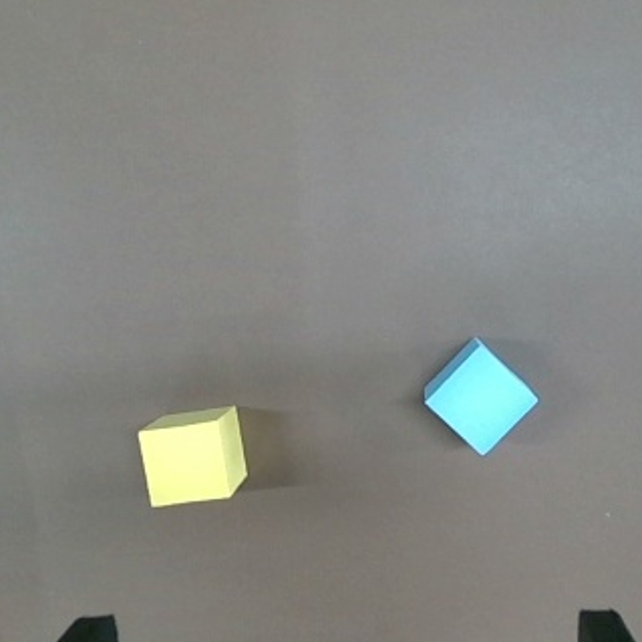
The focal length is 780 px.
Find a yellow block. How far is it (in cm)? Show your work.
Position in the image: (192, 451)
Edge pixels: (143, 465), (242, 449)
Apparent size = sqrt((242 - 143)**2 + (465 - 449)**2) = 100 px
Actual size ~ 7.6 cm
Distance from the camera = focal length * actual size / apparent size = 780 * 7.6 / 100 = 59.3 cm
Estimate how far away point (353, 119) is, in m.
0.61
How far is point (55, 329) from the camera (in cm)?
64.1
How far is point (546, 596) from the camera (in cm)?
65.3
